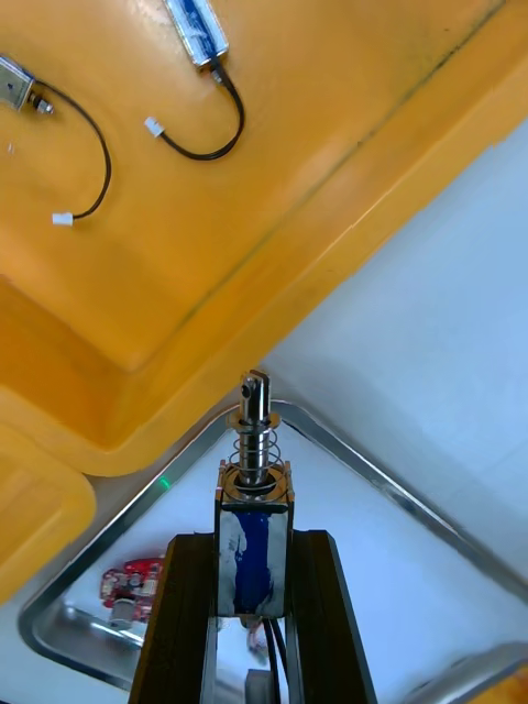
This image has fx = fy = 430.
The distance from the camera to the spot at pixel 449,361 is 26.7 cm.
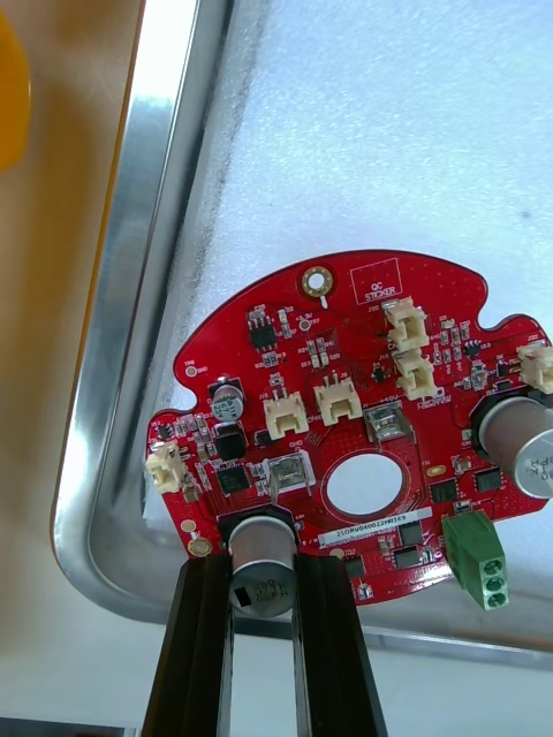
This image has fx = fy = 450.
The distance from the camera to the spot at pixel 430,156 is 13.5 cm.
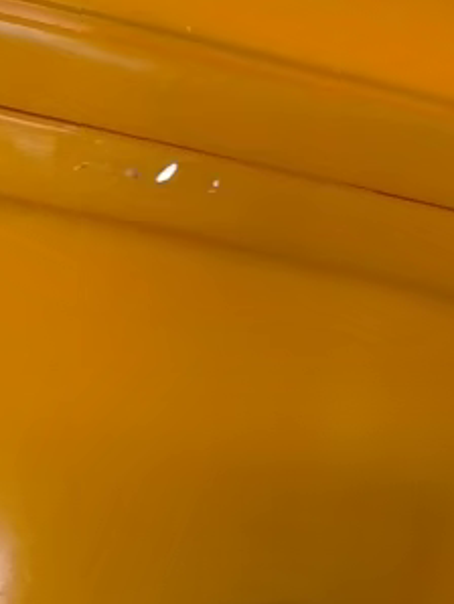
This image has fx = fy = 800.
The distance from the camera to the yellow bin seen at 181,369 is 22.4 cm.
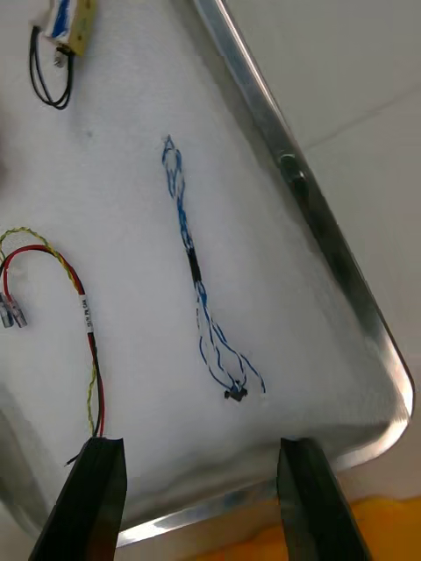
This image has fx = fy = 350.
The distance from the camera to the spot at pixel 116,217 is 19.9 cm.
